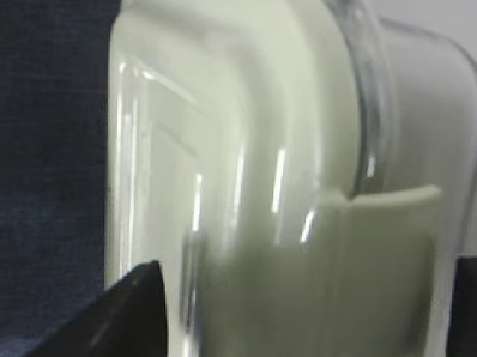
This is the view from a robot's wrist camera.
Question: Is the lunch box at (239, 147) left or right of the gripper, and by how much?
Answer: Roughly 0.011 m left for the lunch box at (239, 147).

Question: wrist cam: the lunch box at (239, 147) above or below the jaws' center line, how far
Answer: I'd say 0.036 m up.

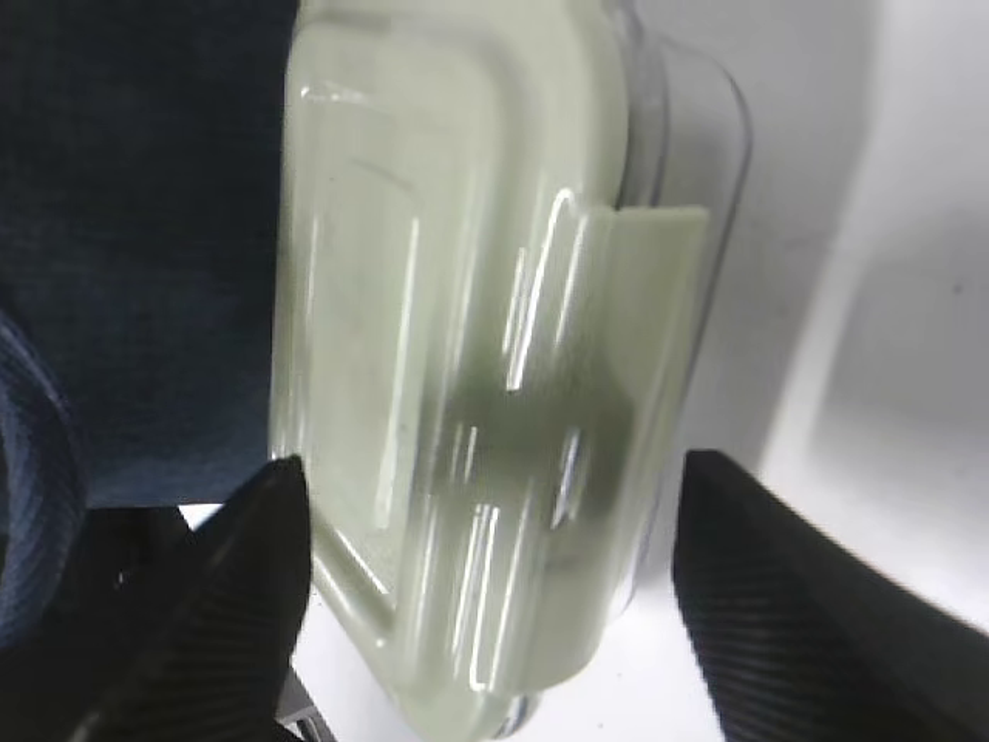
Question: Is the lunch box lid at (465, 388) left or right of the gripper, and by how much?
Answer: Roughly 0.004 m left for the lunch box lid at (465, 388).

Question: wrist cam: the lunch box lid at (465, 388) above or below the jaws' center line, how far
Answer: I'd say 0.013 m up.

